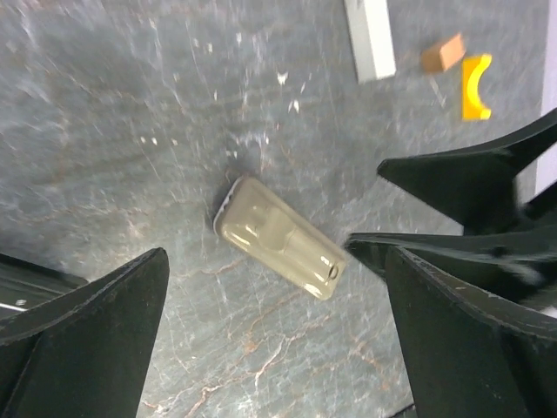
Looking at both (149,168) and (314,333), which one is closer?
(149,168)

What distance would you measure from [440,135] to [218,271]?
0.330 m

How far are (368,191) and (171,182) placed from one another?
20.6 cm

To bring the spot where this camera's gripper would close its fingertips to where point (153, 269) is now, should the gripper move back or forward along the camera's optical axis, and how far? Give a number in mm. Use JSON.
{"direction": "back", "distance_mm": 18}

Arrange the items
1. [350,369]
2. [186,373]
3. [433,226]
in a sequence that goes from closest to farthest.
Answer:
[186,373], [350,369], [433,226]

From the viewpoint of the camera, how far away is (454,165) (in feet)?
0.853

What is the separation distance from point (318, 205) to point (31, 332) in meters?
0.277

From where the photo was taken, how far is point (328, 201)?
0.344m

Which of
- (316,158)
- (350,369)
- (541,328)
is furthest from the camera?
(350,369)

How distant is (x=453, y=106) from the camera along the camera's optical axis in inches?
18.55

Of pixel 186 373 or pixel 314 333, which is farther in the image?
pixel 314 333

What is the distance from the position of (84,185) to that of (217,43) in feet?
0.431

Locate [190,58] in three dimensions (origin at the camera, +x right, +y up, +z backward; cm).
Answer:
(-5.9, 10.0, -25.1)

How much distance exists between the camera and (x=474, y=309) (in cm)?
8.6

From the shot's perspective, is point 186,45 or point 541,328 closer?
point 541,328

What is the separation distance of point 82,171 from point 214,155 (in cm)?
8.7

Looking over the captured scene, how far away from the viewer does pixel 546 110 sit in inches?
26.57

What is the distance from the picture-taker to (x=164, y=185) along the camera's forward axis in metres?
0.247

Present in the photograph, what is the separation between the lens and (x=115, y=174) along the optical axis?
22.7cm

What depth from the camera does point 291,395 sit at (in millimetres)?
333

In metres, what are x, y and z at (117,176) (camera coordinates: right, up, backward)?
(-0.098, 0.020, -0.228)

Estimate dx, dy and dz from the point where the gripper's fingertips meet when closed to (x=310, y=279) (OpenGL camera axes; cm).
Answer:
(2.7, -3.8, -15.8)

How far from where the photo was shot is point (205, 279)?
0.271m

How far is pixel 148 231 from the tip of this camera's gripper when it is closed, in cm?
12.5

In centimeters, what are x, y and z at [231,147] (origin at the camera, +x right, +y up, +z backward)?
(-3.4, 4.5, -27.6)

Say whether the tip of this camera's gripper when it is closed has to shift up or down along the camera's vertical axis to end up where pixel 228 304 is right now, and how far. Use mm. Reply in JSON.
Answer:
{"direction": "down", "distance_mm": 53}

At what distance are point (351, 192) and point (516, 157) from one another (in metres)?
0.148
